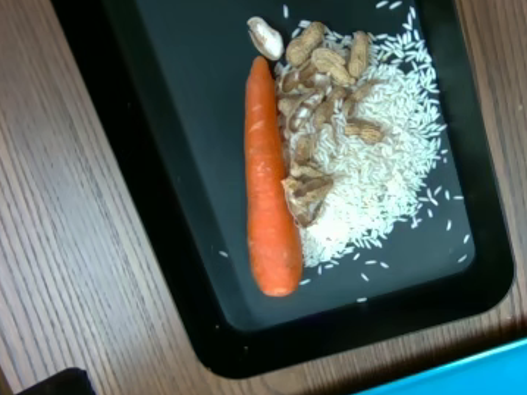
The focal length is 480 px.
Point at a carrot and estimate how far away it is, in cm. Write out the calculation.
Pixel: (273, 241)
Edges: (254, 61), (280, 296)
Apparent size = sqrt((280 - 254)^2 + (296 - 61)^2) = 236 px
Actual size ≈ 13.2 cm
Distance = focal length * actual size / apparent size = 480 * 13.2 / 236 = 26.8 cm
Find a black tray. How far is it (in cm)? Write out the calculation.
Pixel: (153, 15)
Edges: (123, 174), (469, 82)
Apparent size = sqrt((469 - 123)^2 + (174 - 82)^2) = 358 px
Actual size ≈ 19.2 cm
Distance = focal length * actual size / apparent size = 480 * 19.2 / 358 = 25.7 cm
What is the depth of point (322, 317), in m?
0.308
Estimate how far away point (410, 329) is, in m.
0.278
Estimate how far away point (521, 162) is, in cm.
28.7
